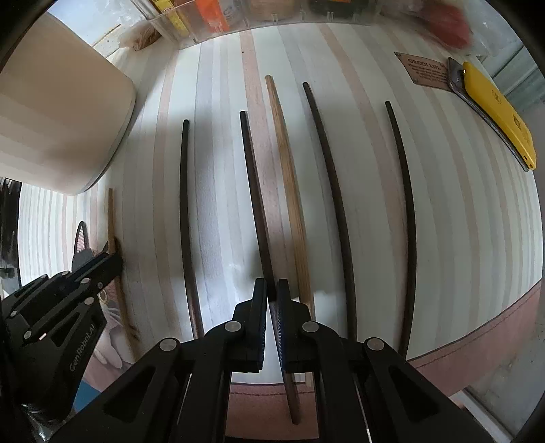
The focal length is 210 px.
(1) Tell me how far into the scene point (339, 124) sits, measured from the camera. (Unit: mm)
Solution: about 133 millimeters
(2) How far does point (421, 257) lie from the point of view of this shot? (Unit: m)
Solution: about 0.123 meters
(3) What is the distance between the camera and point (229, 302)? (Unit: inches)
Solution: about 5.5 inches
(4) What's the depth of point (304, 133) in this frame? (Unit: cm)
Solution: about 13.6 centimeters
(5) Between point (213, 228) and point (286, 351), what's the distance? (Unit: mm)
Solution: about 100 millimeters
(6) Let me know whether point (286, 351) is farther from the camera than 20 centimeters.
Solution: no
